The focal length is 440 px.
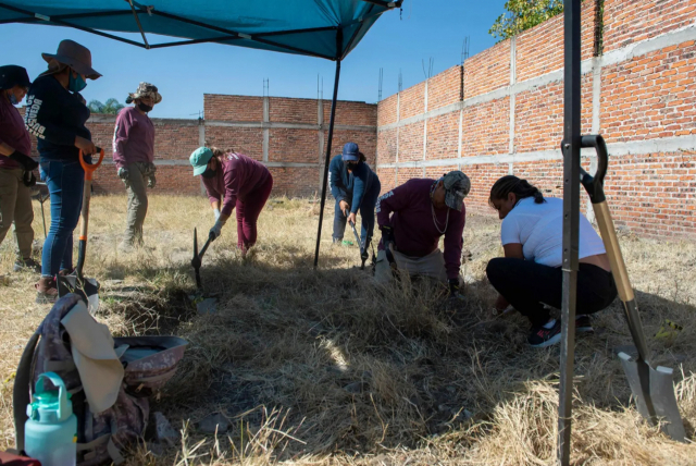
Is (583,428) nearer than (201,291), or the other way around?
(583,428)

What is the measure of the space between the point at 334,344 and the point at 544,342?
1.24 meters

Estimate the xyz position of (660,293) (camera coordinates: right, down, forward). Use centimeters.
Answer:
(257, 50, 358)

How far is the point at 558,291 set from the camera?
2457mm

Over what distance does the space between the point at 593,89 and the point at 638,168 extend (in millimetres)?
1635

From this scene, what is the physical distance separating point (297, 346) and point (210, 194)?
2667 mm

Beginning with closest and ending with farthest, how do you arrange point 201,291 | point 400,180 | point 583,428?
point 583,428 → point 201,291 → point 400,180

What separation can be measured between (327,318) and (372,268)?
1.46m

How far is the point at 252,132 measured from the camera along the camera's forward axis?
16.1m

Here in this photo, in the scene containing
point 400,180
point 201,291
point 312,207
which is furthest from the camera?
point 400,180

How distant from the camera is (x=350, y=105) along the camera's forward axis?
16.6 m

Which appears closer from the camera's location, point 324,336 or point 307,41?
point 324,336

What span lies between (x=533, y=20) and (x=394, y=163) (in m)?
7.56

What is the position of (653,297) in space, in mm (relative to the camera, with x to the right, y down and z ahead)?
(2389, 507, 3412)

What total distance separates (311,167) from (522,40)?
9.20 m

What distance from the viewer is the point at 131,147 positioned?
5.05 meters

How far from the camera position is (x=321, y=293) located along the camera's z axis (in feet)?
11.8

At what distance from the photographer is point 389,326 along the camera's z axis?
2.75 m

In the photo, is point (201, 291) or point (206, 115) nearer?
point (201, 291)

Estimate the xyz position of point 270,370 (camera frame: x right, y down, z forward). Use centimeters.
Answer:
(-41, 73, 232)

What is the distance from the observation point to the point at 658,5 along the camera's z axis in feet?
20.0

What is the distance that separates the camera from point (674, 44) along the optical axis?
5.91 meters

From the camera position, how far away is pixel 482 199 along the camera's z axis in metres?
10.5
